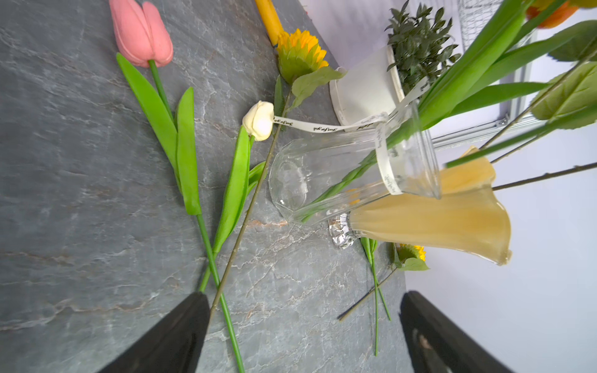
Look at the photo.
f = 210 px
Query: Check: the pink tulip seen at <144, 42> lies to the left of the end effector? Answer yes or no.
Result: Yes
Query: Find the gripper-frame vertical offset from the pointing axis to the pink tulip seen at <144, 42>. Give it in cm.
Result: Go 10.6 cm up.
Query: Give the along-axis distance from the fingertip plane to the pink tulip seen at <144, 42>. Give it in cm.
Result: It's 12.4 cm.
